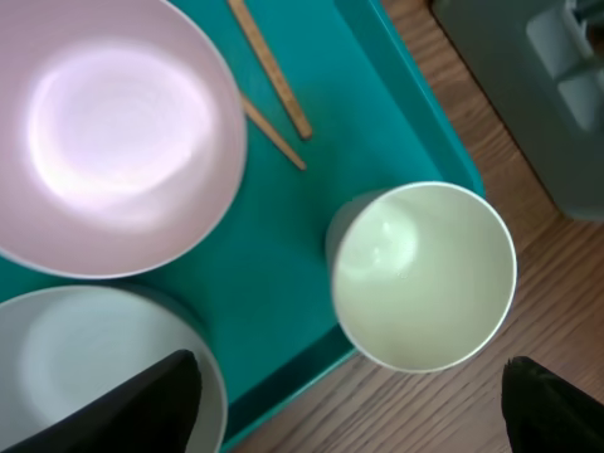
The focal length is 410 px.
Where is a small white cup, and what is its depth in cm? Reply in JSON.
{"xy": [420, 293], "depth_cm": 19.3}
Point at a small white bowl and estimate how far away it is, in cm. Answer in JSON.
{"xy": [66, 340], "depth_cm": 21.0}
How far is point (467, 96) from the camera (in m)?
0.243
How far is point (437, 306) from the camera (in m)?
0.186
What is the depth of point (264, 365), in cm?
24.1
